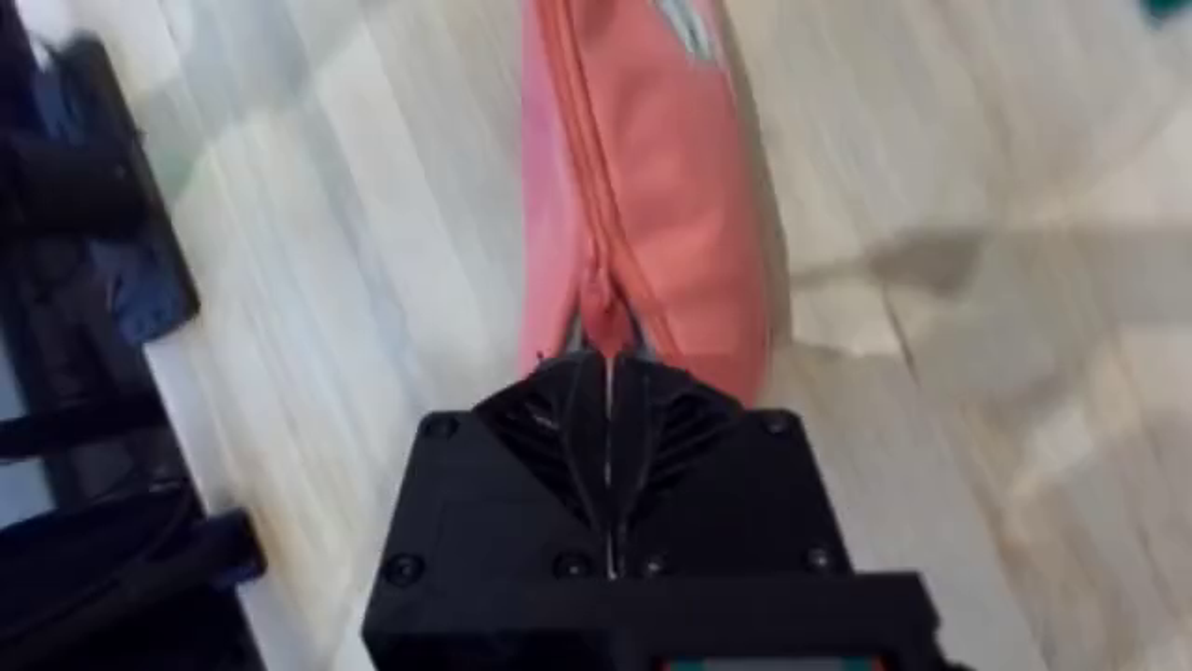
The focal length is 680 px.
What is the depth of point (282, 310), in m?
0.408
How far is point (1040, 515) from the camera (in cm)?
25.7
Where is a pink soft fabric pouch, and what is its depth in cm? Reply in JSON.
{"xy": [643, 248], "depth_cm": 22.2}
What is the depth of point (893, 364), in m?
0.272
